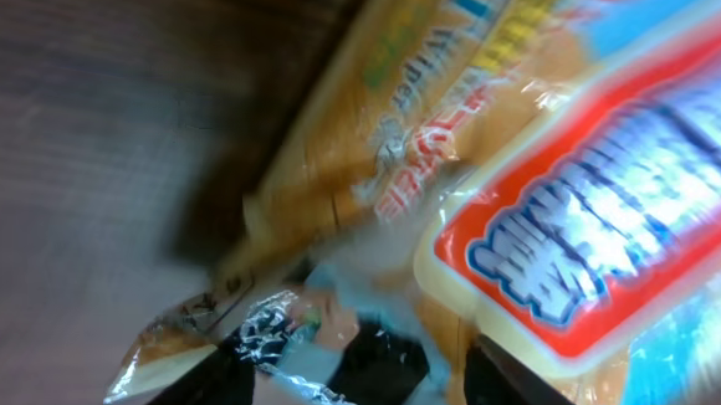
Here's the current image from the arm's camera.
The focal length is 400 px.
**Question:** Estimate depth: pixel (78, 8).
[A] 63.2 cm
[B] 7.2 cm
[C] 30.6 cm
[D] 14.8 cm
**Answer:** B

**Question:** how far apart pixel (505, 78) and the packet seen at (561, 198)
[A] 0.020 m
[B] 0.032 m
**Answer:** B

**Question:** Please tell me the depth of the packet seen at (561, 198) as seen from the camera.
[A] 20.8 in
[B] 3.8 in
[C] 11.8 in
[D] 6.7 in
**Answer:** B

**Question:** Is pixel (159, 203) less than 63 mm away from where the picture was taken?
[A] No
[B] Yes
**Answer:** A

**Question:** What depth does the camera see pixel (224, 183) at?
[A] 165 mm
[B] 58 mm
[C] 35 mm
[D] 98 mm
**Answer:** D

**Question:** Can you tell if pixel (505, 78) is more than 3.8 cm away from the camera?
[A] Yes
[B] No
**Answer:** A

